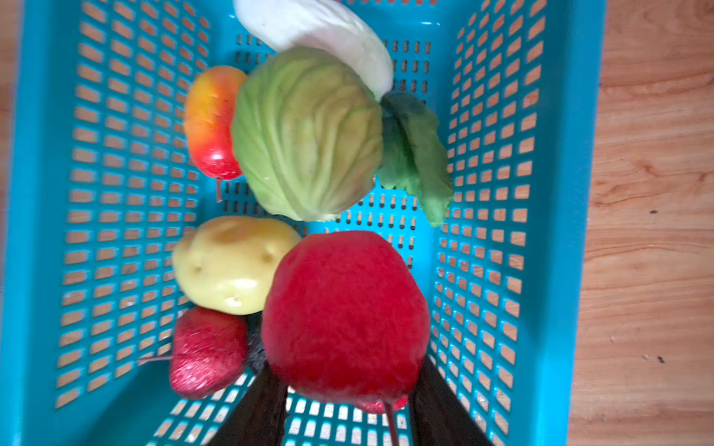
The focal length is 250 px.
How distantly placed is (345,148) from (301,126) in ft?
0.08

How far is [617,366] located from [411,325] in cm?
24.8

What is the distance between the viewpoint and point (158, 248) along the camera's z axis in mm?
184

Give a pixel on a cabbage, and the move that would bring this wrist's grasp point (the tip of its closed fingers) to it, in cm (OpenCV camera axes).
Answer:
(305, 135), offset (-2.0, -8.8, 3.0)

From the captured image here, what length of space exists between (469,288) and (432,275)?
46 mm

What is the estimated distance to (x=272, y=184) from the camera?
14.5 cm

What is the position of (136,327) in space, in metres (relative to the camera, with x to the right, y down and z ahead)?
(-0.146, 0.073, 0.173)

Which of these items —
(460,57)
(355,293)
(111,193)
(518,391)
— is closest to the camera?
(355,293)

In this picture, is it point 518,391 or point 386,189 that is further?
point 386,189

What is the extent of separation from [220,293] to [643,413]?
1.109 feet

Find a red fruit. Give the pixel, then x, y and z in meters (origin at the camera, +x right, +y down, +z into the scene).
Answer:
[344,309], at (-0.001, 0.026, 0.074)

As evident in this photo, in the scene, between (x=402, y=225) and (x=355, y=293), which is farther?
(x=402, y=225)

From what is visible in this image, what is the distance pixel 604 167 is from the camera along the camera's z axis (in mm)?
201

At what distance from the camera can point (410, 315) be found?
76mm

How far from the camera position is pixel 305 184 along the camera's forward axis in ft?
0.45

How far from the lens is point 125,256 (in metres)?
0.16

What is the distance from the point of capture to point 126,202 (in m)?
0.16

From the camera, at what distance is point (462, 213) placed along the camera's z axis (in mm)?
170

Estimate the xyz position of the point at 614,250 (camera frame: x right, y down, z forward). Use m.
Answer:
(0.214, 0.027, 0.201)
